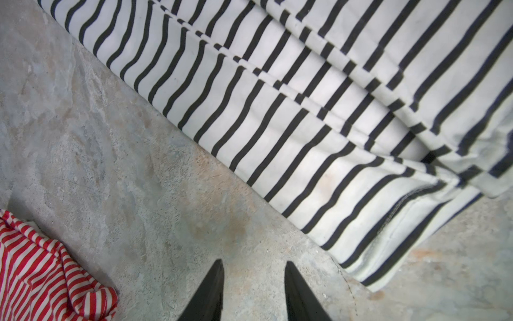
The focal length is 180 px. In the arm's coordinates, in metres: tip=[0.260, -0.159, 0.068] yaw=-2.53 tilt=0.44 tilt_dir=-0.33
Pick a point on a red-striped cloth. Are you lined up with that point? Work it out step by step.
Red-striped cloth: at (49, 289)
Spot straight below the gripper: (270, 219)
Error right in the picture ≈ -0.223 m
Error up in the picture ≈ -0.079 m
Picture right, in the arm's axes = (cos(yaw), sin(yaw)) = (cos(-2.53), sin(-2.53)) = (-0.819, -0.574)
Picture up, in the arm's axes = (-sin(yaw), cos(yaw)) = (0.574, -0.819)
Move = error right × picture right + error up × picture up = -0.223 × (-0.819, -0.574) + (-0.079) × (0.574, -0.819) = (0.137, 0.193) m
Target = tip + move = (0.260, -0.159) + (0.137, 0.193) = (0.397, 0.034) m
Length of the move = √(0.137² + 0.193²) = 0.237 m
Lined up (within 0.02 m)? 0.237 ≥ 0.02, so no
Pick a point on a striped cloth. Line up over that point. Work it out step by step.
Striped cloth: at (348, 102)
Spot straight below the gripper: (270, 219)
Error right in the picture ≈ 0.056 m
Error up in the picture ≈ 0.088 m
Picture right, in the arm's axes = (cos(yaw), sin(yaw)) = (cos(-2.53), sin(-2.53)) = (-0.819, -0.574)
Picture up, in the arm's axes = (-sin(yaw), cos(yaw)) = (0.574, -0.819)
Move = error right × picture right + error up × picture up = 0.056 × (-0.819, -0.574) + 0.088 × (0.574, -0.819) = (0.005, -0.104) m
Target = tip + move = (0.260, -0.159) + (0.005, -0.104) = (0.265, -0.263) m
Length of the move = √(0.005² + (-0.104)²) = 0.104 m
Lined up already (within 0.02 m)? 0.104 ≥ 0.02, so no
